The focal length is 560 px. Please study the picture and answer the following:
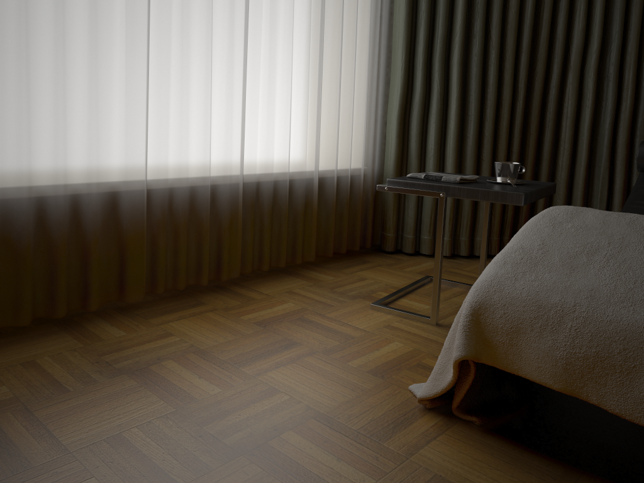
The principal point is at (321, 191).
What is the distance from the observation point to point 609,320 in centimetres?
114

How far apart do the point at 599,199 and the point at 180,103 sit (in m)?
2.33

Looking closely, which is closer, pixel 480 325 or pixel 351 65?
pixel 480 325

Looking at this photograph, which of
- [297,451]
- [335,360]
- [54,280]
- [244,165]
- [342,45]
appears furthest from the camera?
[342,45]

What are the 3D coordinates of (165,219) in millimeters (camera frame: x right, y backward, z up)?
(-599, -2130, -108)

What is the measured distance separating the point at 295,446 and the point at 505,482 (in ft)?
1.49

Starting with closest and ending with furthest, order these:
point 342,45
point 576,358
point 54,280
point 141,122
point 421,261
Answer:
point 576,358
point 54,280
point 141,122
point 342,45
point 421,261

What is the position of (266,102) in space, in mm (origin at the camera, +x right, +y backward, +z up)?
(-241, -2437, 389)

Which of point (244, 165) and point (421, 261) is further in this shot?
point (421, 261)

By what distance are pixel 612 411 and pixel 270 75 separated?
1.81m

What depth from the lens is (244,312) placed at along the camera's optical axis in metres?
2.09

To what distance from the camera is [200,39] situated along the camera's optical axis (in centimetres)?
216

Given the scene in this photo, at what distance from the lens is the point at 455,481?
3.78ft

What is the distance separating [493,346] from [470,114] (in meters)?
1.92

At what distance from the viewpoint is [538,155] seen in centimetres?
318

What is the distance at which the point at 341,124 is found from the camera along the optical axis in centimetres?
284

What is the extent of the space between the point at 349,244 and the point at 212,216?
93cm

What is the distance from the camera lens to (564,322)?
119cm

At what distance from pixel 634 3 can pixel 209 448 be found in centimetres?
304

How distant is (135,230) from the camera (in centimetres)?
202

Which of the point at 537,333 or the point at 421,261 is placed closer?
the point at 537,333

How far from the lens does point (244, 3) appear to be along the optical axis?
2.28 m

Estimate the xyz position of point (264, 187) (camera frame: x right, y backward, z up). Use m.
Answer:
(-0.26, -2.48, 0.02)
